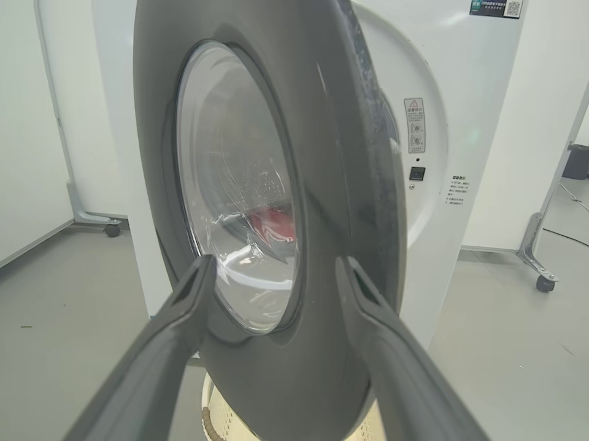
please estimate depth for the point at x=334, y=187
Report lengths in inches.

4.8 inches

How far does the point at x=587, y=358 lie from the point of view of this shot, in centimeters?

73.9 centimeters

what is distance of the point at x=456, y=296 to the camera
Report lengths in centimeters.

97.2 centimeters

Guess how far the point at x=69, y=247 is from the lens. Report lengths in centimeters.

111.5 centimeters

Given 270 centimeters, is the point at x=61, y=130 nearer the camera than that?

Yes

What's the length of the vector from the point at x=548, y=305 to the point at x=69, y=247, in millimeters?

1713 millimeters

